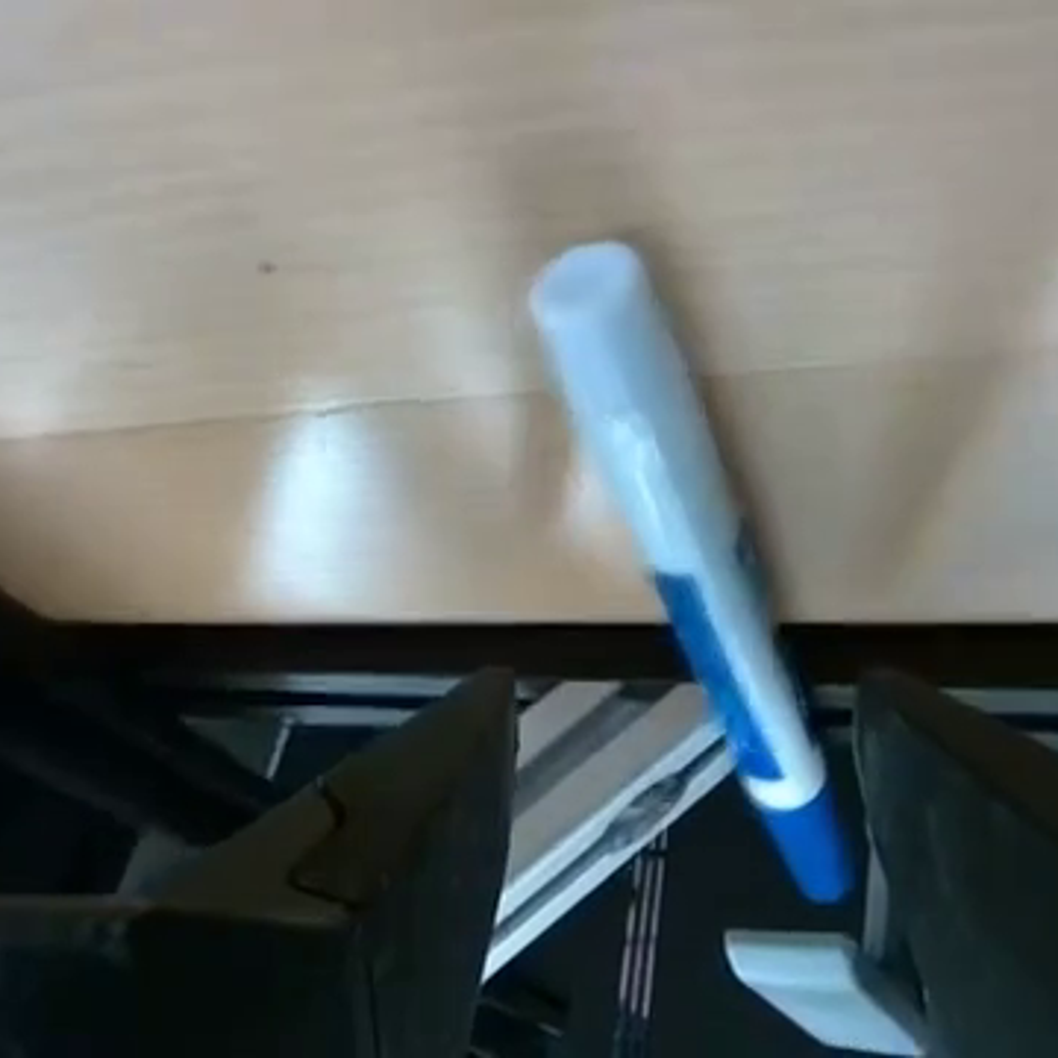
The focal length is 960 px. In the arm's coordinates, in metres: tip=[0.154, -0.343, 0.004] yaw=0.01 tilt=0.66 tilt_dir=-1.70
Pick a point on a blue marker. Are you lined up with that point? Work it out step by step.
Blue marker: at (615, 362)
Spot straight below the gripper: (664, 593)
Gap right in the picture ≈ -0.008 m
Gap up in the picture ≈ 0.048 m
Picture right, in the arm's axes = (cos(yaw), sin(yaw)) = (cos(0.01), sin(0.01)) = (1.000, 0.010)
Picture up, in the arm's axes = (-sin(yaw), cos(yaw)) = (-0.010, 1.000)
Move = gap right × picture right + gap up × picture up = -0.008 × (1.000, 0.010) + 0.048 × (-0.010, 1.000) = (-0.008, 0.048) m
New position = tip + move = (0.154, -0.343) + (-0.008, 0.048) = (0.146, -0.295) m
Distance to move = √((-0.008)² + 0.048²) = 0.049 m
Lined up (within 0.02 m)? 0.049 ≥ 0.02, so no
